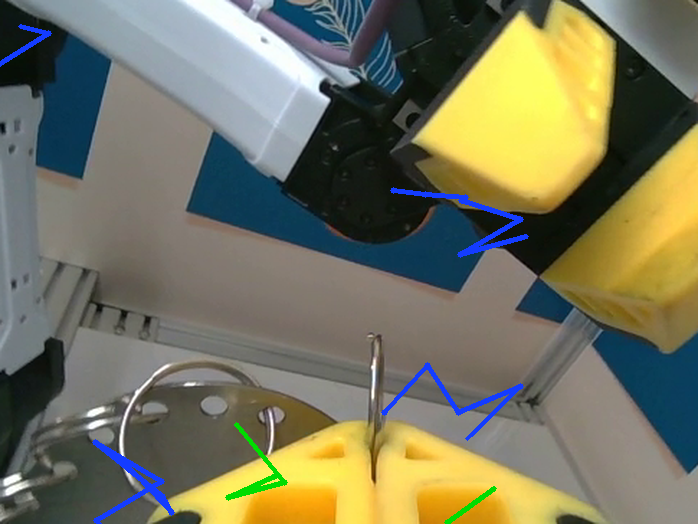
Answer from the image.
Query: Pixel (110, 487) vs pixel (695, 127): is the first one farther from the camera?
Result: Yes.
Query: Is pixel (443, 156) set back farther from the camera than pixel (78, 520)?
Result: No.
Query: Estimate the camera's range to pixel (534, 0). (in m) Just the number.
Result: 0.116
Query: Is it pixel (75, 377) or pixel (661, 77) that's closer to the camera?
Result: pixel (661, 77)
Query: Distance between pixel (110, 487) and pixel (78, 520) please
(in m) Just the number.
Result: 0.039
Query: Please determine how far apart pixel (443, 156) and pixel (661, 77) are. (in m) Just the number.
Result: 0.086
